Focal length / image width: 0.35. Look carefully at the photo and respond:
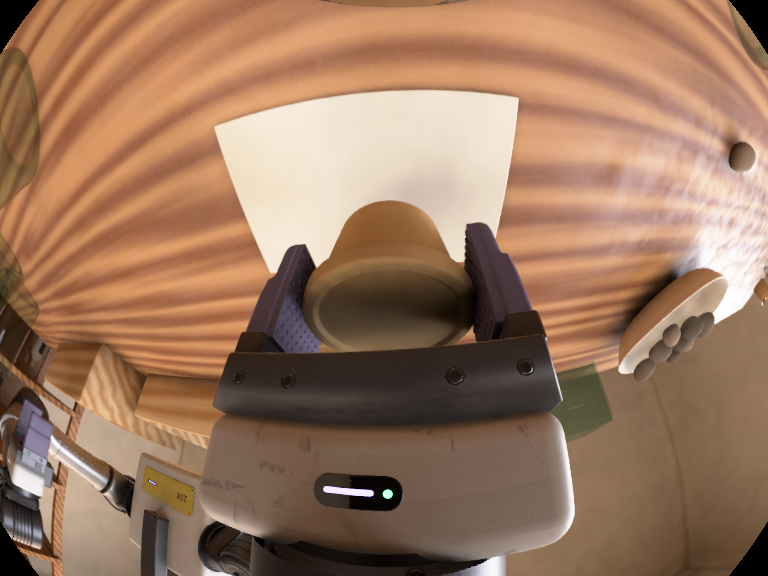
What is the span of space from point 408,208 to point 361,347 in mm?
71

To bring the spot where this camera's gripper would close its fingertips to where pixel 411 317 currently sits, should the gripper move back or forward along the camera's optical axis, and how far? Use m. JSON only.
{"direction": "back", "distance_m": 0.019}

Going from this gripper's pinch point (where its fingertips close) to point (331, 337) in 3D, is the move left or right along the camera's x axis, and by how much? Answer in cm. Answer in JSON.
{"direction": "left", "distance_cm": 2.7}

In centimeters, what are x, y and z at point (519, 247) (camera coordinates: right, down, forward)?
(12.0, -3.6, 21.8)

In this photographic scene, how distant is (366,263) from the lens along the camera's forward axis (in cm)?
8.7

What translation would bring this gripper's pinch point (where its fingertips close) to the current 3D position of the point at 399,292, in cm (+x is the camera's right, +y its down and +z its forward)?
(0.3, 1.4, -3.1)

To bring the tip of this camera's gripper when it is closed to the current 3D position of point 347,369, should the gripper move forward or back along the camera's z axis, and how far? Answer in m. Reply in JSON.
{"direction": "back", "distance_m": 0.064}

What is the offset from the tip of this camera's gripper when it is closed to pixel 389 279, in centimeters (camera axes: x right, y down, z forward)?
(-0.1, 0.9, -3.6)

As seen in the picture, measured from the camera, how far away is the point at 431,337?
0.124 m

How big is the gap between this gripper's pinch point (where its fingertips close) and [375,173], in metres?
0.075

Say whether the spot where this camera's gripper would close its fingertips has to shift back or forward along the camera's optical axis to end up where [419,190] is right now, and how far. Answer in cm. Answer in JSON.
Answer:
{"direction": "forward", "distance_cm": 4.8}

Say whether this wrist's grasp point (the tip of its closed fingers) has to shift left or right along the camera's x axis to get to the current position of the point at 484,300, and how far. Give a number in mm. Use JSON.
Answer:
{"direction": "right", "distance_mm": 32}

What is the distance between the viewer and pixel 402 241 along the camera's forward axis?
99 millimetres

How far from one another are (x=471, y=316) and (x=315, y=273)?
6.5 cm

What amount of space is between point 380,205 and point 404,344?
68 millimetres

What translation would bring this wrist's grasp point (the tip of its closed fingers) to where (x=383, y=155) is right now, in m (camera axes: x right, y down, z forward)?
(-0.003, -0.073, 0.029)

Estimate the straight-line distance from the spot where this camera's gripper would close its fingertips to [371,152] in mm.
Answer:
80

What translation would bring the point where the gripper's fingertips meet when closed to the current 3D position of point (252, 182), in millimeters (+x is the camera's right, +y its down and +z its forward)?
(-97, -64, 38)

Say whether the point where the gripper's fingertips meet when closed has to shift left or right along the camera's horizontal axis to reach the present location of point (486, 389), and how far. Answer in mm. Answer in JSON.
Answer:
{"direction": "right", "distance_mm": 21}

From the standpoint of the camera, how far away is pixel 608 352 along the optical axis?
1.300 ft
